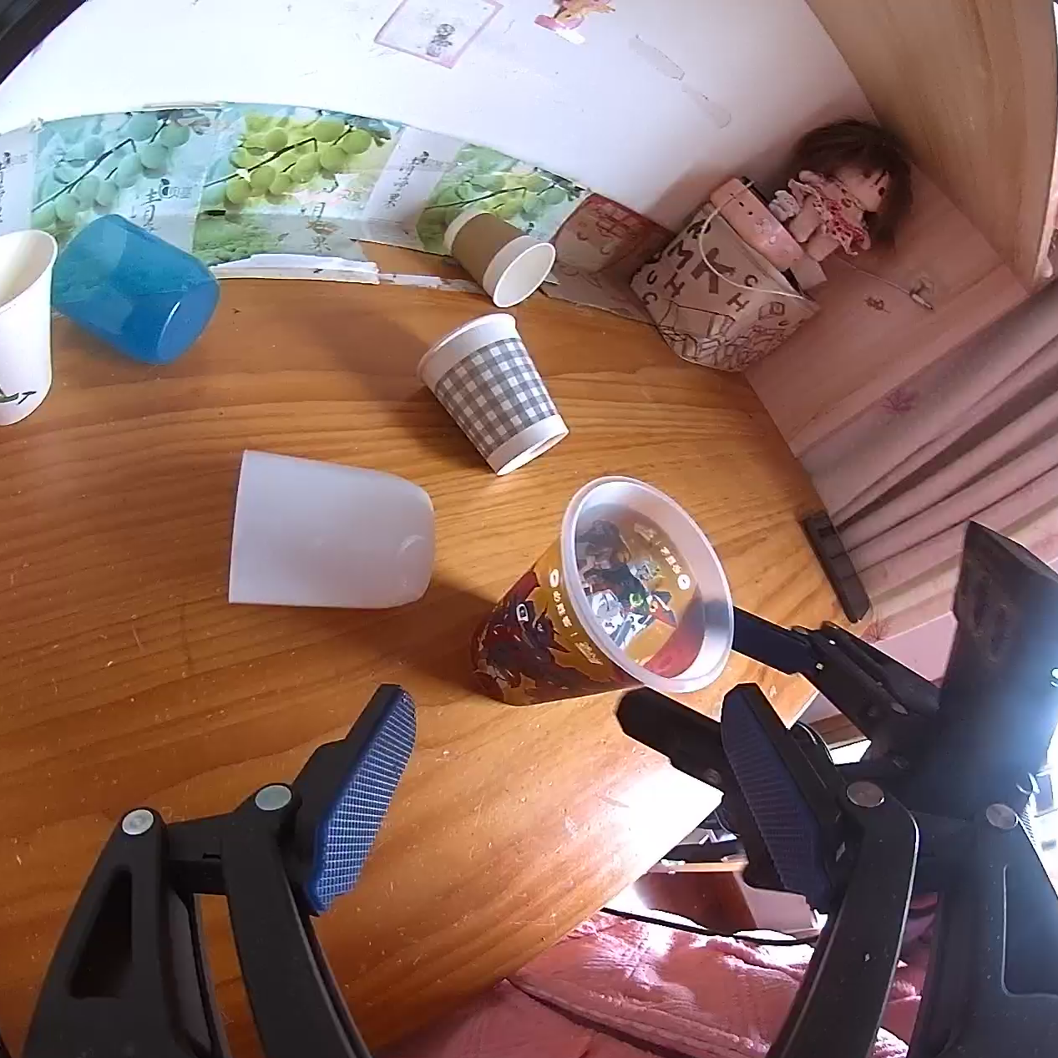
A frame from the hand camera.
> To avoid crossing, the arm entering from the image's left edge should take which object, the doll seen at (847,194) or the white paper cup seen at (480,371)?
the white paper cup
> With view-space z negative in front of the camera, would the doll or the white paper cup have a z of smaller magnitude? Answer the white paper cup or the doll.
the white paper cup
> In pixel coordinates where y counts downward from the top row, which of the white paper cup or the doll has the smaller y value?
the doll
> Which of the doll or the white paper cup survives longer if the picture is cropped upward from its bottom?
the doll
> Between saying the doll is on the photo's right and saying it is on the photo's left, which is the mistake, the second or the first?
the second
